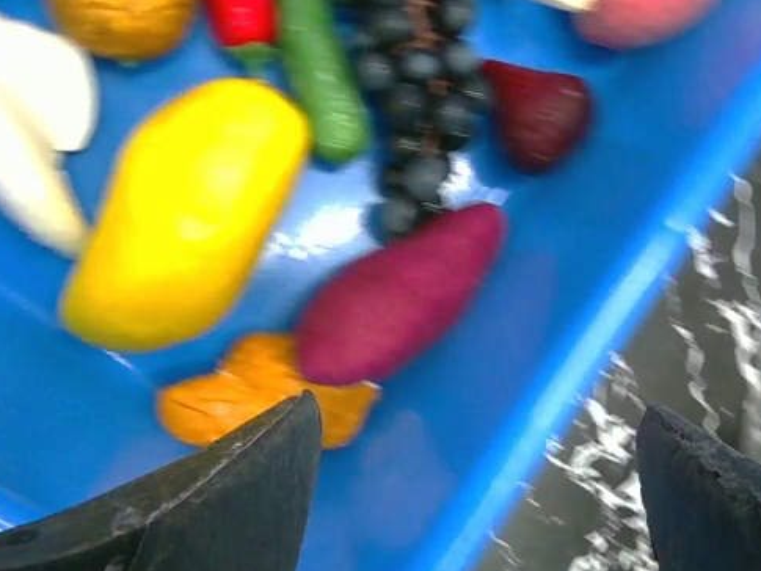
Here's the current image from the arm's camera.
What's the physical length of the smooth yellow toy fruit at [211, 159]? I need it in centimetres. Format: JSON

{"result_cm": 11.6}

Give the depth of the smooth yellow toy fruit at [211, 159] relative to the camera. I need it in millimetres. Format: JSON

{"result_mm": 251}

